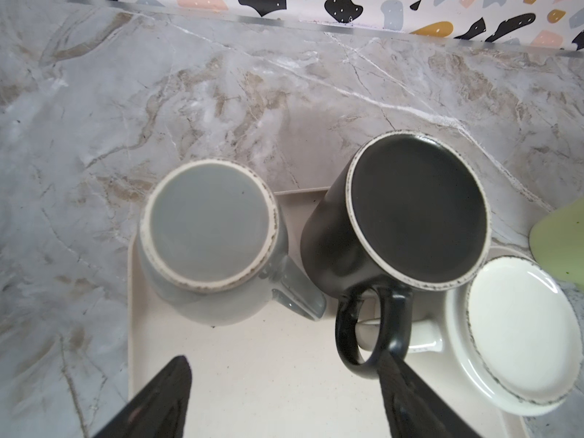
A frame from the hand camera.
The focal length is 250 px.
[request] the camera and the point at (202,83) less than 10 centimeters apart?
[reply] no
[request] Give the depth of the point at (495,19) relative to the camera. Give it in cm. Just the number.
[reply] 34.3
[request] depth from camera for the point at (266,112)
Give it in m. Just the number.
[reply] 0.242
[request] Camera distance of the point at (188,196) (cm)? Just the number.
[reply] 9.9
